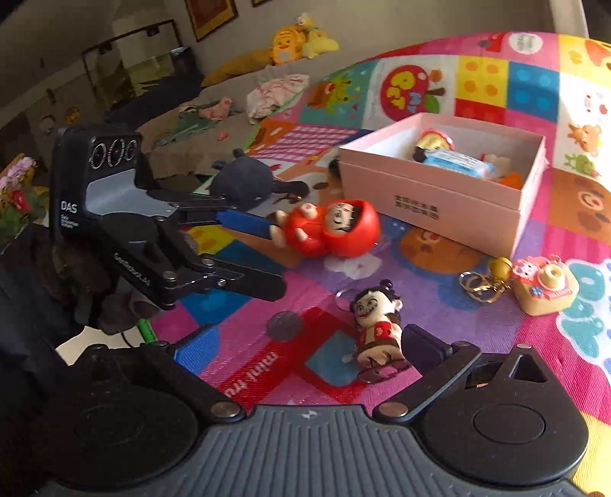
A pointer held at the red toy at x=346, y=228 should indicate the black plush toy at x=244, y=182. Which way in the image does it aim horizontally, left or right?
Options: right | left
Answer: left
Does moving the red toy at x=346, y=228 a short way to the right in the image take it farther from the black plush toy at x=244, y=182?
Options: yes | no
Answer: yes
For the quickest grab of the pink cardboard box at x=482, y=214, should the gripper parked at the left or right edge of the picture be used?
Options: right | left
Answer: right
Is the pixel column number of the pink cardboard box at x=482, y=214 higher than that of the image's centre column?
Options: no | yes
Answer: yes
